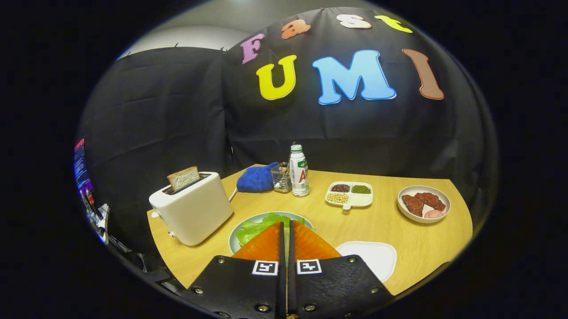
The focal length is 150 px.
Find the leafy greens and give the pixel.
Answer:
(255, 226)

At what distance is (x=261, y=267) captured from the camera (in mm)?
61

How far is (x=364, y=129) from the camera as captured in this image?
1.786 ft

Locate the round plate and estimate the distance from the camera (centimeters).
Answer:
[233, 237], 28.1 centimeters

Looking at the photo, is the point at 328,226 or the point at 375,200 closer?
the point at 328,226

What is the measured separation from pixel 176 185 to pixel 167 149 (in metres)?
0.739

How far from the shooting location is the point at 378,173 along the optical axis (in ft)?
1.898

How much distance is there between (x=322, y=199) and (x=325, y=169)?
275 millimetres

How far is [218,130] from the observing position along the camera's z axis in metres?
1.084

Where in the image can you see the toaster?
(193, 208)

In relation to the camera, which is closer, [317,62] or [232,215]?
[232,215]

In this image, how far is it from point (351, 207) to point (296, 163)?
0.241 metres

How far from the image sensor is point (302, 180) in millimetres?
491

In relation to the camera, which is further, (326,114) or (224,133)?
(224,133)

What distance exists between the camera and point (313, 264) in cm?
6.4

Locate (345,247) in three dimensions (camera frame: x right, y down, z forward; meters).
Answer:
(0.123, 0.202, 0.248)

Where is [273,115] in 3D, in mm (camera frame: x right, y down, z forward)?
(-91, -332, 803)

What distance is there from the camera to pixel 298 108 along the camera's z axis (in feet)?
2.291

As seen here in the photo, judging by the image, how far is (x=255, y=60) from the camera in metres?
0.747

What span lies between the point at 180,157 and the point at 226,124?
486 mm
